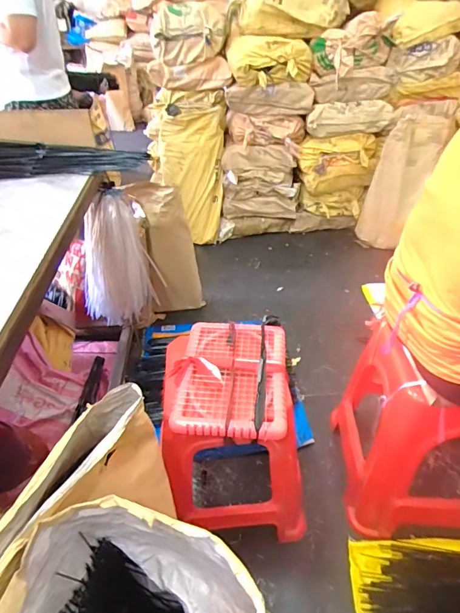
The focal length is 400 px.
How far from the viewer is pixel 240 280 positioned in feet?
6.287

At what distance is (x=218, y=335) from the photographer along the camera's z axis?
1010 mm

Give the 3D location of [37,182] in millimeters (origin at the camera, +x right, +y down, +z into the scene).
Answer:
(-489, -316, 1021)

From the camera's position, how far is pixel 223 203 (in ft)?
7.109

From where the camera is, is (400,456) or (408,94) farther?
(408,94)

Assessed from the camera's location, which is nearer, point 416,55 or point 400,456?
point 400,456

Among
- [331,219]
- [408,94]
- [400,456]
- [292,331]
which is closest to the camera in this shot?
[400,456]

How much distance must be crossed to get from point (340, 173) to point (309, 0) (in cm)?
77.1

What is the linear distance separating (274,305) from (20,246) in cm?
116.5

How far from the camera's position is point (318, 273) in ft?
6.627

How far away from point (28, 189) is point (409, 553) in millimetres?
1331

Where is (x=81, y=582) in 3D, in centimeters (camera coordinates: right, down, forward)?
(-22.1, 41.1, 59.8)

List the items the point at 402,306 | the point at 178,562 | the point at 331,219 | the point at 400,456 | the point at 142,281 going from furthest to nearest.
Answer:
the point at 331,219, the point at 142,281, the point at 400,456, the point at 402,306, the point at 178,562

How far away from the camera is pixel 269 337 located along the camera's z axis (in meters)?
0.998

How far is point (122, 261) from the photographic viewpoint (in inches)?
51.42

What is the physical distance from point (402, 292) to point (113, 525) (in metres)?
0.662

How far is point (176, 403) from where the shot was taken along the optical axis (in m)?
0.844

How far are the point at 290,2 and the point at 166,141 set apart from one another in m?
0.809

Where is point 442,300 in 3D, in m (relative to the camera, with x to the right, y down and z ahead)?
(0.366, -0.011, 0.690)

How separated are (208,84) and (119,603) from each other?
81.43 inches

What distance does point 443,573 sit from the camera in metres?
0.962

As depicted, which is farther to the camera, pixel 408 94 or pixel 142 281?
pixel 408 94

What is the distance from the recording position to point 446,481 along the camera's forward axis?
1.192 meters
